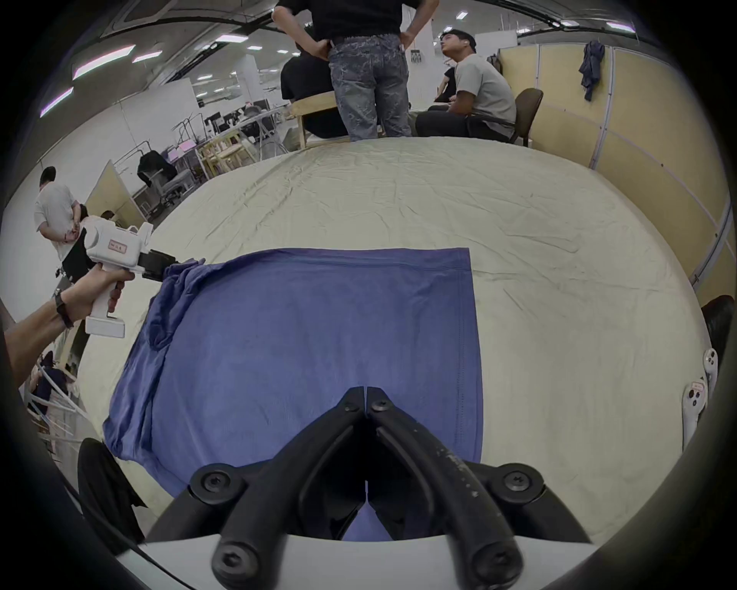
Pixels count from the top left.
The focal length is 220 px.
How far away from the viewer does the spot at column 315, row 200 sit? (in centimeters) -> 42.1 centimeters
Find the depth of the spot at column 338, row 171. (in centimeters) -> 50.8 centimeters
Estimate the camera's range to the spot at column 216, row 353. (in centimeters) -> 22.7 centimeters
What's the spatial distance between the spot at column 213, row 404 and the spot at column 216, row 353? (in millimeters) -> 66 millimeters
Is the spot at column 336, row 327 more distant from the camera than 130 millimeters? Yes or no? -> yes
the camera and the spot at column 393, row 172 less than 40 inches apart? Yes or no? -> yes
